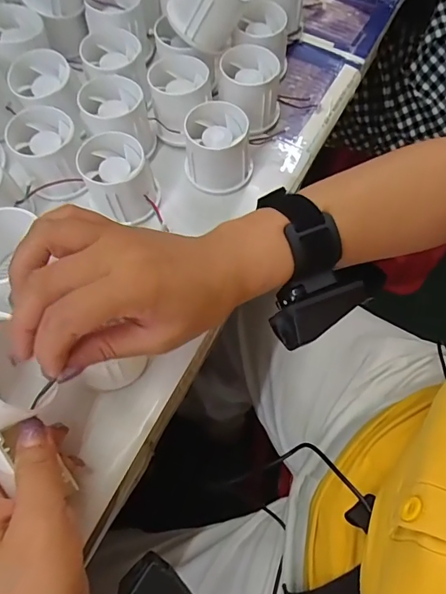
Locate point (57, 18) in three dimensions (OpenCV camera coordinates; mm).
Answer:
(-146, -247, 401)

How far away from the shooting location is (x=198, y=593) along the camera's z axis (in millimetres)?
415

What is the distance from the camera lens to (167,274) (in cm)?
23.2

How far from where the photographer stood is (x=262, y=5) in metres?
0.404

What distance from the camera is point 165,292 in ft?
0.762

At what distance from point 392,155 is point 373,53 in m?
0.220

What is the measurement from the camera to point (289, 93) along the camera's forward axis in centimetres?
42.7

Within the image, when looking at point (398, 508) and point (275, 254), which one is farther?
point (275, 254)

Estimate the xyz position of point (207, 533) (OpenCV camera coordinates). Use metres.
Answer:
(-0.016, 0.259, 0.470)

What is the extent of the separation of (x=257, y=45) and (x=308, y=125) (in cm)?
8.0

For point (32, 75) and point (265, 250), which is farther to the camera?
point (32, 75)

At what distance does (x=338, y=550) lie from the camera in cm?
31.5

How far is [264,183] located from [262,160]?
2.6cm

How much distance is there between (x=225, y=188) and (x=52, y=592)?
29.9cm

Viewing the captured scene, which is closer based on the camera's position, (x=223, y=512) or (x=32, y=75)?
(x=32, y=75)

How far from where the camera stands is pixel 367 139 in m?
0.727

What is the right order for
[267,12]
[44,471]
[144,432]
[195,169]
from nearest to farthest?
[44,471]
[144,432]
[195,169]
[267,12]

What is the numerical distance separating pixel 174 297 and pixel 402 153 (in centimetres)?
19.2

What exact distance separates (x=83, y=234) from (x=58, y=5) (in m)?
0.277

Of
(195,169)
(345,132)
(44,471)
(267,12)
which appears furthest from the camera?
(345,132)

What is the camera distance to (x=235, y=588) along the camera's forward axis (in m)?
0.412

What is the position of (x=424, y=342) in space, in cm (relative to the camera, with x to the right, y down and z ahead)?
(23.1, 5.2, 48.3)

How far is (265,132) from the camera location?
1.321ft
